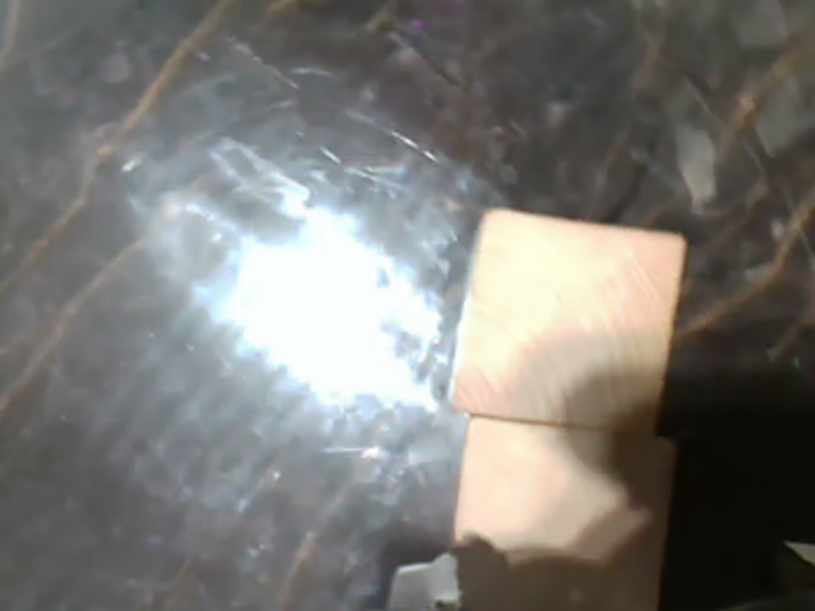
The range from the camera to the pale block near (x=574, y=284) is 24.5 centimetres.
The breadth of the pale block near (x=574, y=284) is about 4.8 centimetres.
